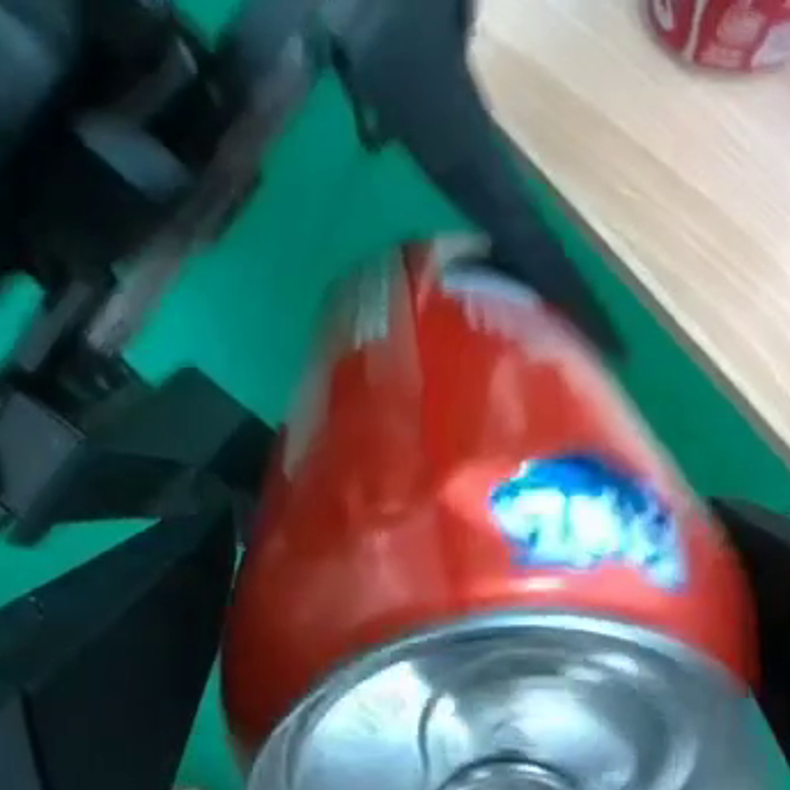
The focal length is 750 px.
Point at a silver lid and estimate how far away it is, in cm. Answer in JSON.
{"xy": [527, 719], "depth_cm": 7.3}
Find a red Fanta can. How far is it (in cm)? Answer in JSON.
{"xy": [492, 632], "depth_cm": 6.8}
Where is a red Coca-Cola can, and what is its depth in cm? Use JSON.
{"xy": [742, 35], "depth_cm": 23.9}
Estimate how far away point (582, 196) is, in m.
0.258
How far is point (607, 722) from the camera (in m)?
0.074
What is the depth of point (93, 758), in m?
0.068
